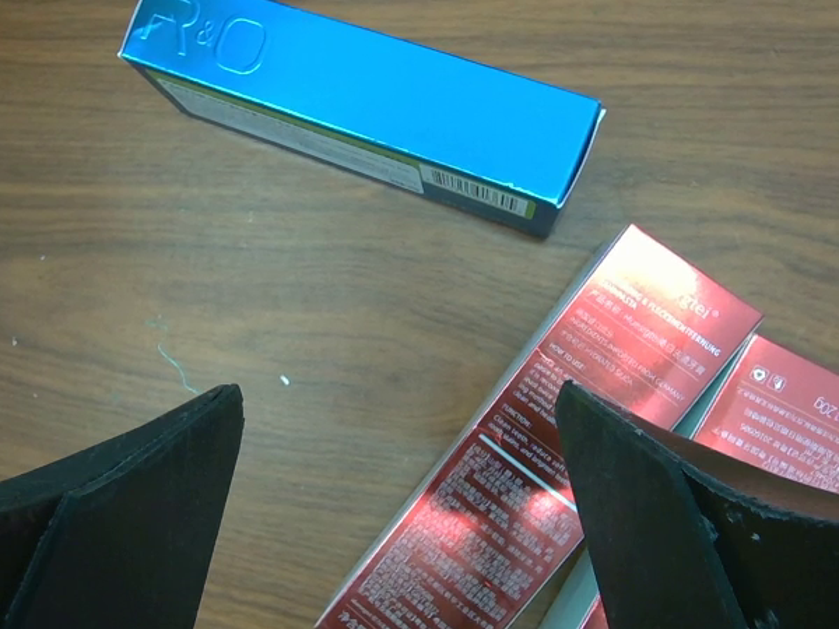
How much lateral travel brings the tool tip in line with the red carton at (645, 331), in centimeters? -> right: 8.6
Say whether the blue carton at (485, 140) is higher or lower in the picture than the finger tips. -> higher
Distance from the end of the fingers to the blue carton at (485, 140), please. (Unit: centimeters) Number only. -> 10.1
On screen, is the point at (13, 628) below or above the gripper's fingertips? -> below
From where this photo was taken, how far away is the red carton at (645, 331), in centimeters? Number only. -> 19.1
